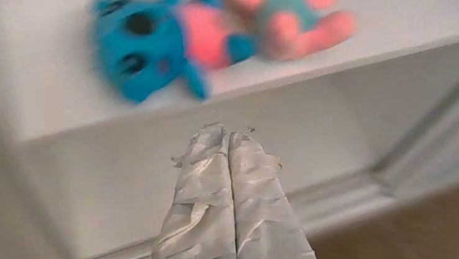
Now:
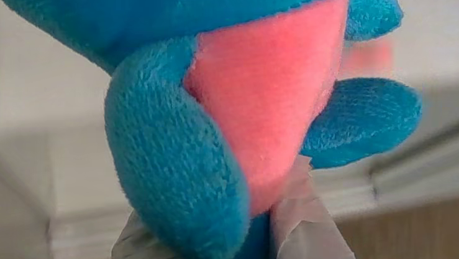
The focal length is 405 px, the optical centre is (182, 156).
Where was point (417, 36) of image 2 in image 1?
[373, 19]
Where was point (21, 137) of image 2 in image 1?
[32, 150]
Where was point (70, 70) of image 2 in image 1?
[69, 90]
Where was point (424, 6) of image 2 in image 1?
out of view
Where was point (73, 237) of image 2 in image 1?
out of view
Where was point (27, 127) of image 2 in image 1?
[36, 140]
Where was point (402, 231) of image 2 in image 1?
[424, 226]
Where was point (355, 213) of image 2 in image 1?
[370, 213]
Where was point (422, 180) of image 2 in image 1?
[424, 164]
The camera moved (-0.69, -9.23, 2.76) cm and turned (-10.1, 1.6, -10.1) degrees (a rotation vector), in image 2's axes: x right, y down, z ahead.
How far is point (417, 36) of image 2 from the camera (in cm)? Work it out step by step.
Same point in image 1: (373, 19)
Lens distortion: small
Corrected for the turn = (373, 19) rotated by (10.1, -1.6, 10.1) degrees = (401, -25)
Shift in y = -25 - 36 = -61 px
Pixels from centre = -25 - 156 = -181 px
Depth = (focal length × move down - pixels from centre × move ahead) / shift = (405 × (-9.23) - (-181) × 2.76) / (-61) = (-3738.15 - (-499.56)) / (-61) = -3238.59 / (-61) = 53.1 cm
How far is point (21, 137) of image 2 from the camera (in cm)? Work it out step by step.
Same point in image 1: (32, 150)
Lens distortion: small
Corrected for the turn = (32, 150) rotated by (10.1, -1.6, 10.1) degrees = (25, 49)
Shift in y = 49 - 137 = -88 px
Pixels from centre = 49 - 156 = -107 px
Depth = (focal length × move down - pixels from centre × move ahead) / shift = (405 × (-9.23) - (-107) × 2.76) / (-88) = (-3738.15 - (-295.32)) / (-88) = -3442.83 / (-88) = 39.1 cm
